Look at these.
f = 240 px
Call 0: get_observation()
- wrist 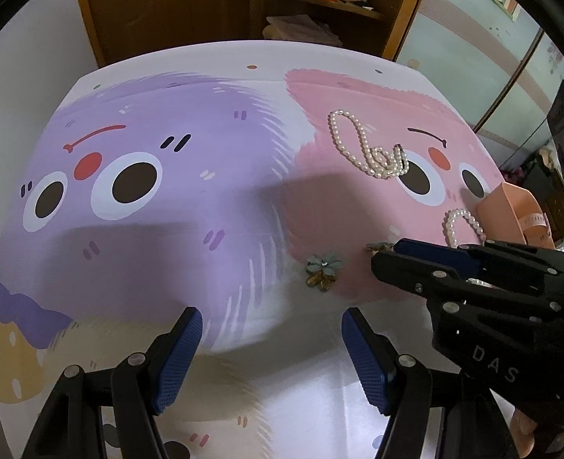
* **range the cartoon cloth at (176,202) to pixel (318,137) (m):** 0.133
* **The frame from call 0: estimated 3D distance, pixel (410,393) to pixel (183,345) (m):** 0.087
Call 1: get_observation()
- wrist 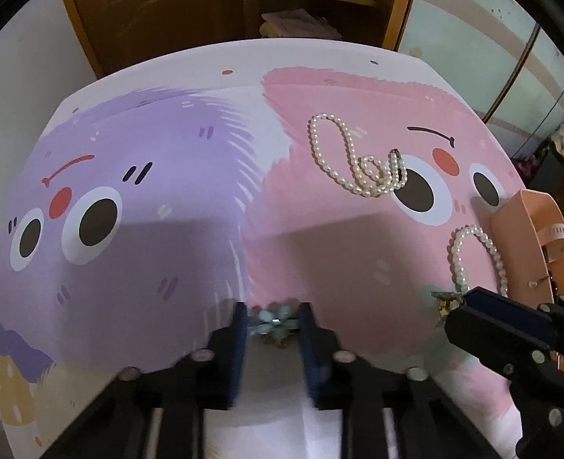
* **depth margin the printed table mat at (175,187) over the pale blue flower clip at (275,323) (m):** 0.040
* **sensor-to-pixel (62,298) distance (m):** 0.117
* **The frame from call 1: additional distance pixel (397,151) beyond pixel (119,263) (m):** 0.054
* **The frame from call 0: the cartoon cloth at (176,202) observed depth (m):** 0.159
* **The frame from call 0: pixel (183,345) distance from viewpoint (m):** 0.086
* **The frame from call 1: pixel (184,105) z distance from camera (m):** 0.204
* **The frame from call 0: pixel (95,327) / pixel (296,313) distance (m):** 0.131
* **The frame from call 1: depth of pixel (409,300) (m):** 0.132
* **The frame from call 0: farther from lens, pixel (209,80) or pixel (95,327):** pixel (209,80)
